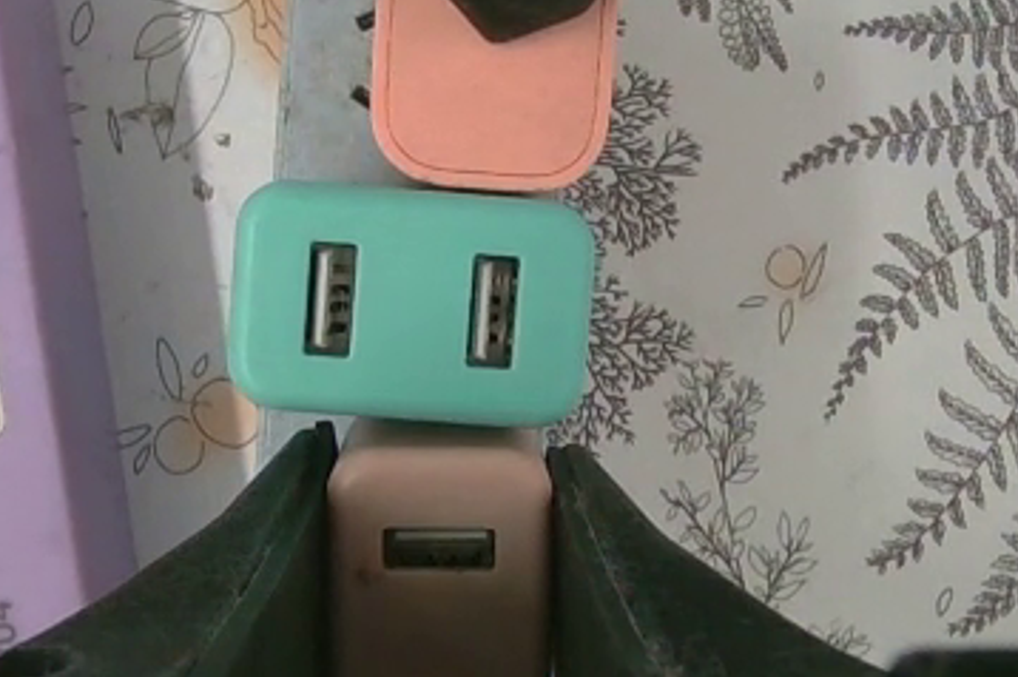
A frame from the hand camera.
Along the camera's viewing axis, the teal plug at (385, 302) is 12.4 cm out.
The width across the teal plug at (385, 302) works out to 2.5 cm.
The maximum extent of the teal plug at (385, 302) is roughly 3.9 cm.
